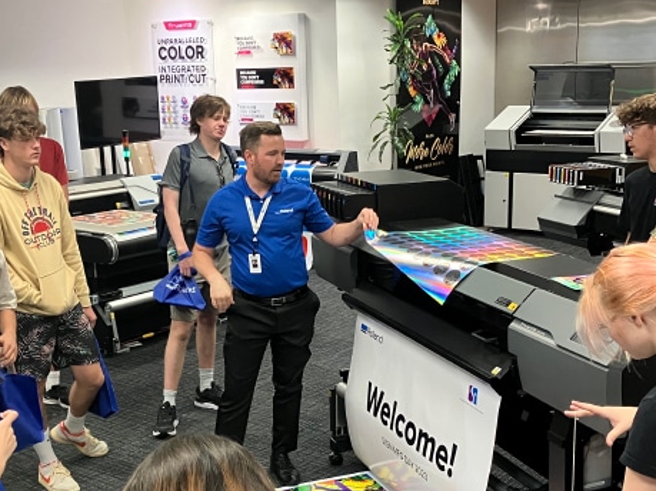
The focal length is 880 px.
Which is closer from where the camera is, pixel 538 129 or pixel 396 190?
pixel 396 190

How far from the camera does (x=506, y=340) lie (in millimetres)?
2856

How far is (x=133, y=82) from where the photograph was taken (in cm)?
847

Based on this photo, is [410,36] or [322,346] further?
[410,36]

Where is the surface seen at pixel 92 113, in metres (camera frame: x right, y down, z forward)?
(-2.21, -1.22, 8.35)

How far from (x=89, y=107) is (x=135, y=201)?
1.73 m

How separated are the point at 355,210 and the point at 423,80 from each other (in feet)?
19.7

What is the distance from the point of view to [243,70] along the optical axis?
9.74m

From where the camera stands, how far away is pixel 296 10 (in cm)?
930

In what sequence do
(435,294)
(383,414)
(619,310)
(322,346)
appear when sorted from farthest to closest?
(322,346) > (383,414) > (435,294) > (619,310)

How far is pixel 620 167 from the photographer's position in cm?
790

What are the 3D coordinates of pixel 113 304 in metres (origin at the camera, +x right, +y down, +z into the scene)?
(-1.42, 0.40, 5.80)

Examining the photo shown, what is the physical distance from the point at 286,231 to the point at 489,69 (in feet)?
25.4

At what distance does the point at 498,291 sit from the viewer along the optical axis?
2.86 meters

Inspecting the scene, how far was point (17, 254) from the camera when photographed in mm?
3663

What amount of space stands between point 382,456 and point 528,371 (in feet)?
3.65

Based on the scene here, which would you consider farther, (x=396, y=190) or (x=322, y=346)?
(x=322, y=346)

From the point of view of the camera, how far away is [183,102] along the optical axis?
10.6 meters

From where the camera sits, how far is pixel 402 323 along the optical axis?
338 centimetres

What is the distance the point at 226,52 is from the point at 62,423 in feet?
21.0

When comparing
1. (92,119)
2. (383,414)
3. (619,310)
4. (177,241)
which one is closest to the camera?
(619,310)

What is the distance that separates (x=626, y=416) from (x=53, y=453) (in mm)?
2780

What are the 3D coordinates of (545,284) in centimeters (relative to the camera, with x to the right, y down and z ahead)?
(69, 13, 280)
